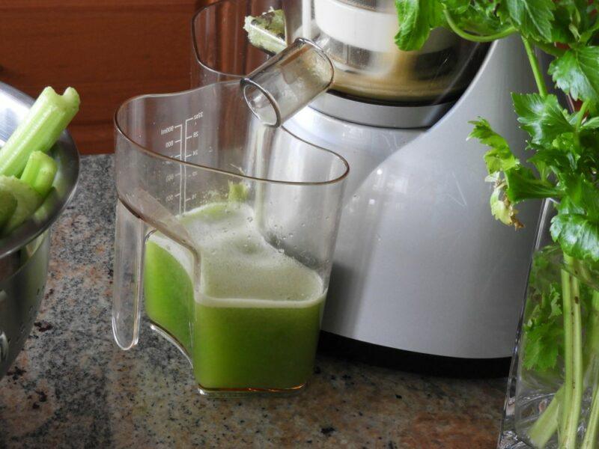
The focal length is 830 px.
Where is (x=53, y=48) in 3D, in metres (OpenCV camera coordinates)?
(-0.49, -0.35, 1.65)

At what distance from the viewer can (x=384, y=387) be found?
66 cm

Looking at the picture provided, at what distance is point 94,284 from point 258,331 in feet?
0.69

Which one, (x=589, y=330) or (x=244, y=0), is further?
(x=244, y=0)

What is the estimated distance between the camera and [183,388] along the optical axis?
0.64 metres

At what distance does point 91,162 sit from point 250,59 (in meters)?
0.27

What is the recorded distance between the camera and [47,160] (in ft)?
1.72

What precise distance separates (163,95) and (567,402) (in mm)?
357

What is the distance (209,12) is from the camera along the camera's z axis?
0.70 metres

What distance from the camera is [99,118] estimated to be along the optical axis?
1765 millimetres

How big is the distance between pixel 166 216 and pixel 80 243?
9.3 inches

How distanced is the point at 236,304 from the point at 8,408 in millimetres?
181

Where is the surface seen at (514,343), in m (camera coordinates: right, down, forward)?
(0.16, 0.09, 0.60)

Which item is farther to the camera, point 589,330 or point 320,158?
point 320,158

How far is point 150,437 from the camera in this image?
0.59 meters

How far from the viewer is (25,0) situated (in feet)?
5.17

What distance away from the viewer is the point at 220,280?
577mm

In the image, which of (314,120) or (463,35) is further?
(314,120)

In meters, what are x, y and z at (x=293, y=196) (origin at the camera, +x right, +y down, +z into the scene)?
(0.00, -0.02, 0.55)

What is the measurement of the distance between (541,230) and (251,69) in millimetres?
346

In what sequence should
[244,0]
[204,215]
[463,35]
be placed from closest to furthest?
1. [463,35]
2. [204,215]
3. [244,0]

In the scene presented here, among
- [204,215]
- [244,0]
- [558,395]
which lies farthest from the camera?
[244,0]

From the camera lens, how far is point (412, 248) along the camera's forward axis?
0.61 m
